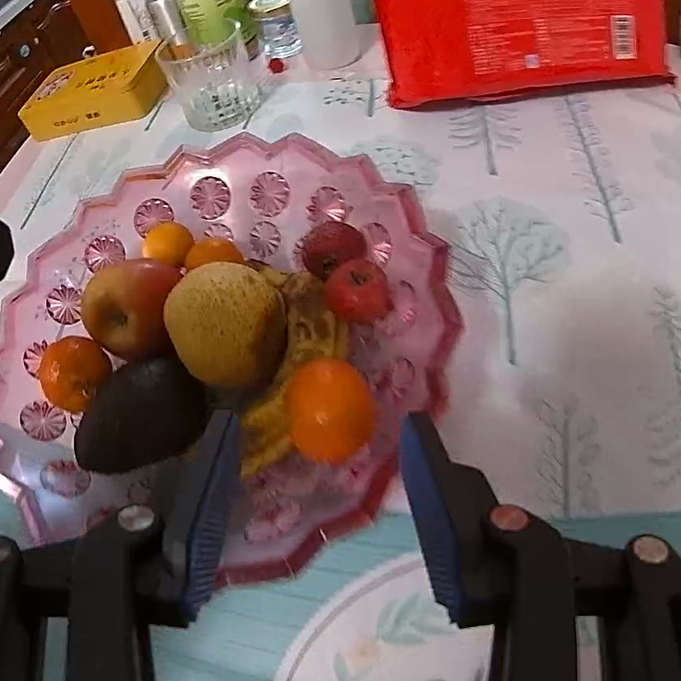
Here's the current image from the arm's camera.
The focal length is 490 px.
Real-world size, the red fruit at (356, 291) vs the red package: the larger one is the red package.
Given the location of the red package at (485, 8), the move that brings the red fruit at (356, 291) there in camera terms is 0.114 m to the right, 0.226 m up and 0.086 m forward.
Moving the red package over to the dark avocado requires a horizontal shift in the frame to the left.
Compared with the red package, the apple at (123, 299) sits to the left in the photo.
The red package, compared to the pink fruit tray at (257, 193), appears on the right side in the image.
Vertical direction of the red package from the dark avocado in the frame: up
